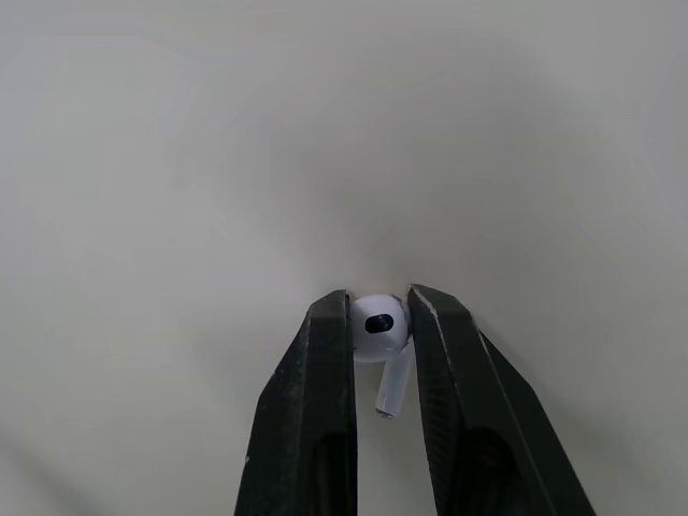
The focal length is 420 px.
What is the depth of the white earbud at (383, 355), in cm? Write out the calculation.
Real span: about 3.0 cm
Edge pixels: (378, 294), (389, 418)
Apparent span = sqrt((389 - 378)^2 + (418 - 294)^2) = 124 px
Depth = focal length * real span / apparent span = 420 * 3.0 / 124 = 10.2 cm
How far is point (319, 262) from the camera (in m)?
0.103
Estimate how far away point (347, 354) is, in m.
0.071
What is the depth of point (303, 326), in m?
0.080
